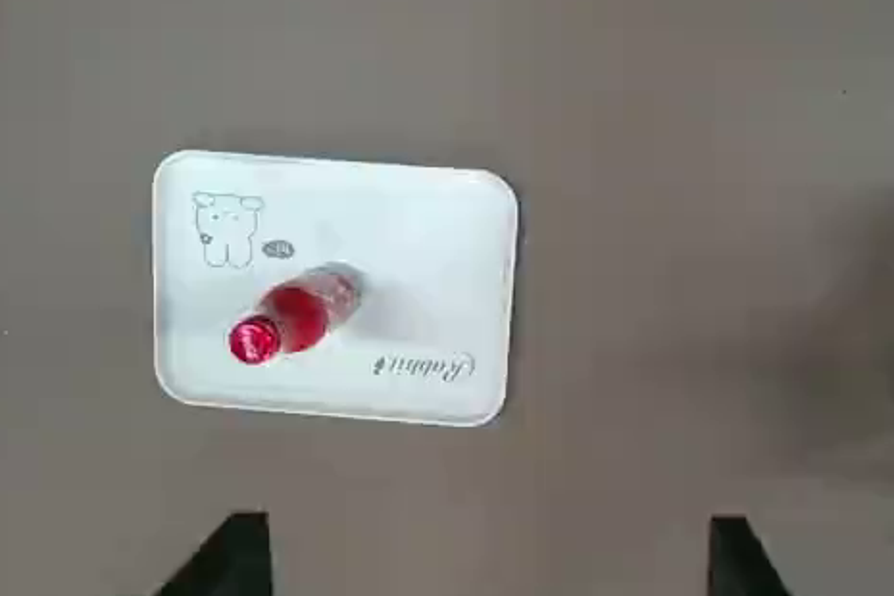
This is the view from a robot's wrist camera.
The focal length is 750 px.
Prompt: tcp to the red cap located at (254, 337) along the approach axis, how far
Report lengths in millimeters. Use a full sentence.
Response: The along-axis distance from the fingertips to the red cap located at (254, 337) works out to 303 millimeters.

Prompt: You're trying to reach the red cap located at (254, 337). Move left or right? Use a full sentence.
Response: The red cap located at (254, 337) lies to the gripper's left.

